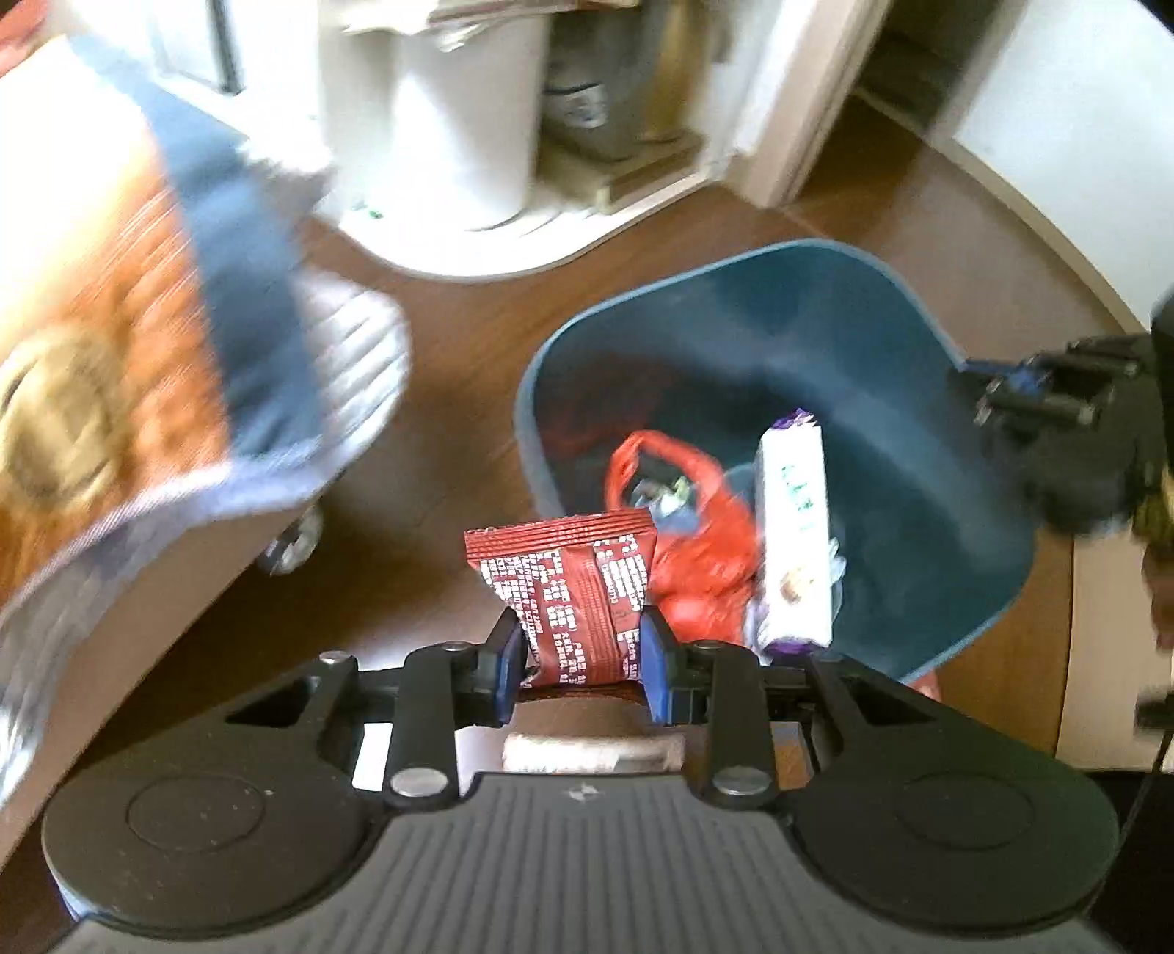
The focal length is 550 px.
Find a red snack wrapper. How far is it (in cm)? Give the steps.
Pixel: (572, 577)
Edges: (557, 519), (580, 685)
Apparent size = √((580 − 557)² + (685 − 519)²) = 168 px
Real size ≈ 4.2 cm
Distance from the camera = focal length × real size / apparent size = 550 × 4.2 / 168 = 13.8 cm
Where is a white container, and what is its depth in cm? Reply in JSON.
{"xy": [467, 97], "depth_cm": 47.2}
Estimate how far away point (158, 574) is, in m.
0.243
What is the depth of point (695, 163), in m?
0.780
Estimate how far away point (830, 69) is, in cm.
56.0
